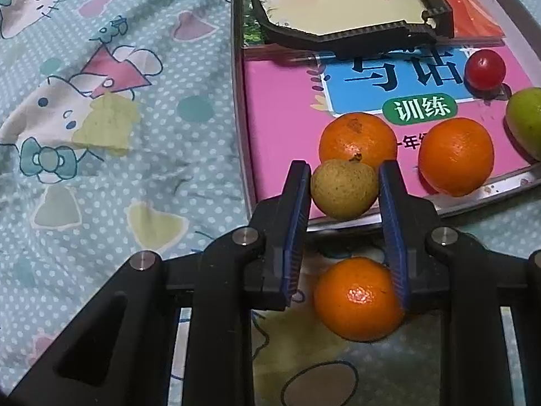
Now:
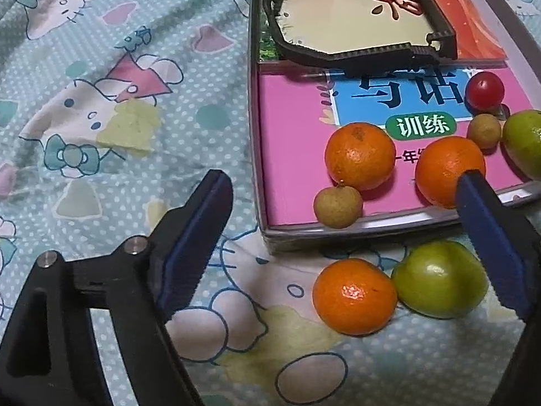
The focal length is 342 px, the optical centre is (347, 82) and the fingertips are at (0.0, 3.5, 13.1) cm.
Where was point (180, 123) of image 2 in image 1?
[160, 117]
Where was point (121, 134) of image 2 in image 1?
[98, 132]
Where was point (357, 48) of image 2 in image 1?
[348, 28]
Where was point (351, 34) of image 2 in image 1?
[340, 14]
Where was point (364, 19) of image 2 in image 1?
out of view
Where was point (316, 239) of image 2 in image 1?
[317, 237]
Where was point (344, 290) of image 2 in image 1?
[350, 294]
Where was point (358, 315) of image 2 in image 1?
[365, 320]
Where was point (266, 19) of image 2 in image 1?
[249, 2]
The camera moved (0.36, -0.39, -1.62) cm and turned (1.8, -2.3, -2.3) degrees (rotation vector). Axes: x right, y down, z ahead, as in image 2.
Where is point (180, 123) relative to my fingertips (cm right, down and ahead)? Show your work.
In image 1: (160, 117)
Lens distortion: too large to triangulate
Depth: about 18.6 cm
Right of the camera: about -9.9 cm
Down from the camera: about 2.4 cm
Offset = (right, down, depth) - fingertips = (-9.9, 2.4, 18.6) - (0.0, 3.5, 13.1) = (-9.9, -1.1, 5.5) cm
Between the fingers? no
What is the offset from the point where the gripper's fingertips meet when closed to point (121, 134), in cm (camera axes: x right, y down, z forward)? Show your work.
In image 1: (98, 132)
Lens distortion: too large to triangulate
Depth: about 16.4 cm
Right of the camera: about -12.9 cm
Down from the camera: about 3.0 cm
Offset = (right, down, depth) - fingertips = (-12.9, 3.0, 16.4) - (0.0, 3.5, 13.1) = (-12.9, -0.5, 3.3) cm
Between the fingers? no
